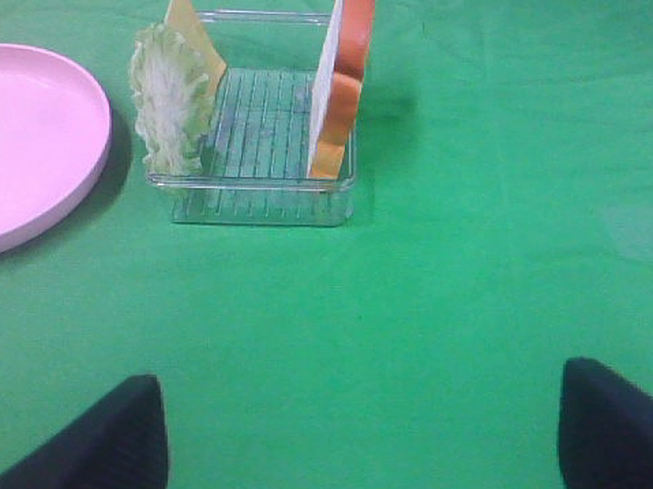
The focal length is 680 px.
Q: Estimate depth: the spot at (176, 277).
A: Approximately 434 mm.
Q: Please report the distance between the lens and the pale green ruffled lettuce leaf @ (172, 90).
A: That's 460 mm.
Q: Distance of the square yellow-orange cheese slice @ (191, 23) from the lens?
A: It's roughly 524 mm from the lens.
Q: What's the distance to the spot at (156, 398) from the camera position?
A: Around 116 mm.
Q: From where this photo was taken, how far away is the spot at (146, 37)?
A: About 422 mm.
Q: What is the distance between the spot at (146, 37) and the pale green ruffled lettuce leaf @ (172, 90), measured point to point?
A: ~45 mm
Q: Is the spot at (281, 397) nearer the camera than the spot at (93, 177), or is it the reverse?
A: Should be the spot at (281, 397).
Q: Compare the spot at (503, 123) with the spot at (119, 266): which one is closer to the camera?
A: The spot at (119, 266) is closest.
